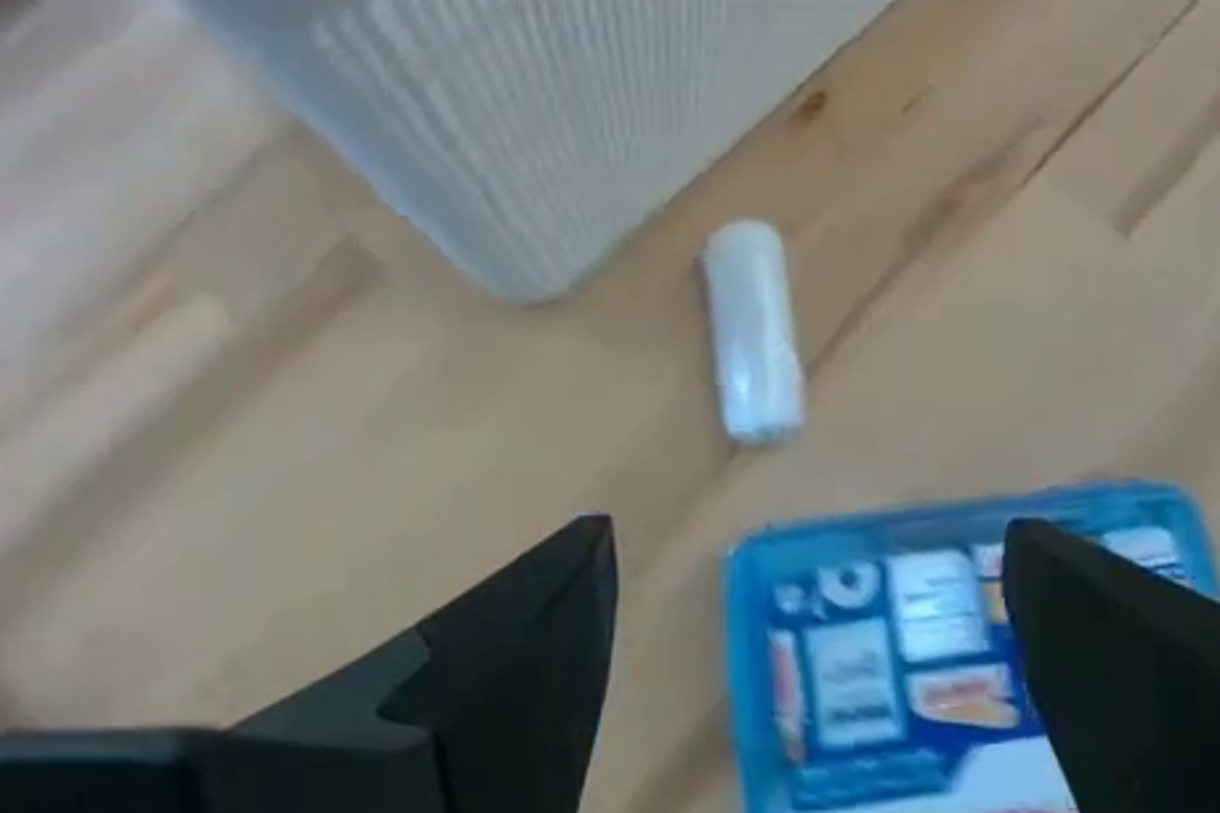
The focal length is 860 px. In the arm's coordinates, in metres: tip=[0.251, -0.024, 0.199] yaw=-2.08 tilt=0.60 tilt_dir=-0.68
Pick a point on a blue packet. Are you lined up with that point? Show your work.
Blue packet: pixel (902, 782)
Spot straight below the gripper: (699, 595)
Gap right in the picture ≈ 0.062 m
Gap up in the picture ≈ -0.058 m
Picture right, in the arm's axes = (cos(yaw), sin(yaw)) = (cos(-2.08), sin(-2.08)) = (-0.487, -0.873)
Picture up, in the arm's axes = (-sin(yaw), cos(yaw)) = (0.873, -0.487)
Move = gap right × picture right + gap up × picture up = 0.062 × (-0.487, -0.873) + (-0.058) × (0.873, -0.487) = (-0.081, -0.026) m
Target = tip + move = (0.251, -0.024) + (-0.081, -0.026) = (0.170, -0.050) m
Length of the move = √((-0.081)² + (-0.026)²) = 0.085 m
Lined up (within 0.02 m)? 0.085 ≥ 0.02, so no
